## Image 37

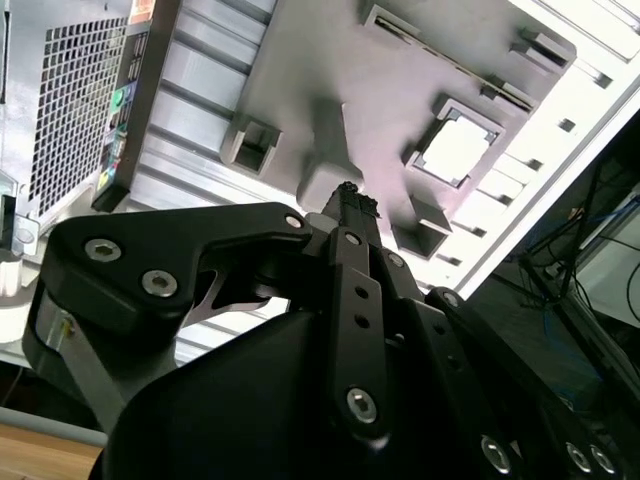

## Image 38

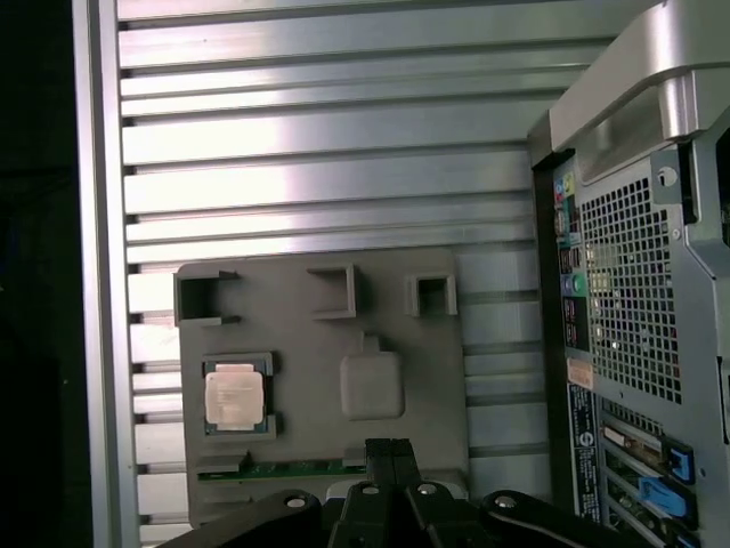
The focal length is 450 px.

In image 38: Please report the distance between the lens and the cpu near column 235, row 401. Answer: 33.5 cm
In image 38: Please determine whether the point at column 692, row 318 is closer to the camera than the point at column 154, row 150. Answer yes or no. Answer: Yes
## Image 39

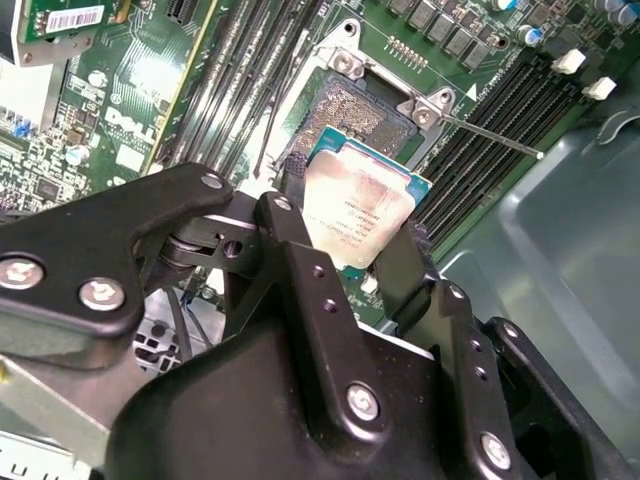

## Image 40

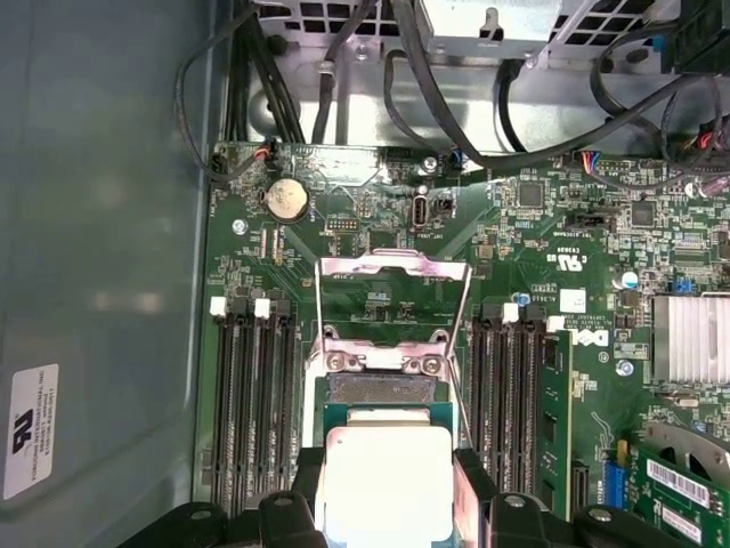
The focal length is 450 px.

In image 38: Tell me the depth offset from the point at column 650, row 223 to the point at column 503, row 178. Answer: 13.0 cm
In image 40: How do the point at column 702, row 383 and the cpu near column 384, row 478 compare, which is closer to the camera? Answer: The cpu near column 384, row 478
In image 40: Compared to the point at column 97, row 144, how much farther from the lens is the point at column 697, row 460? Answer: 3.4 cm
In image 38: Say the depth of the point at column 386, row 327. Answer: 35.1 cm
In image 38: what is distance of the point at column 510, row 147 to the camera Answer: 35.7 cm
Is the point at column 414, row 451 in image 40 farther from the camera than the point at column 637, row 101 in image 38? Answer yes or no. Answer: No
